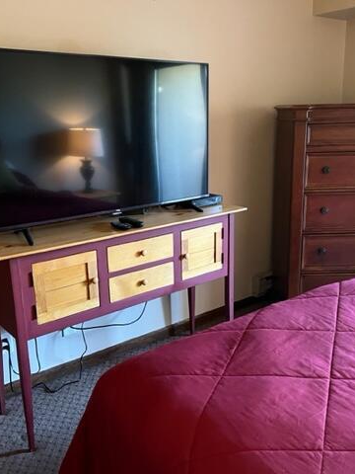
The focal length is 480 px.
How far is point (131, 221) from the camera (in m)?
2.28
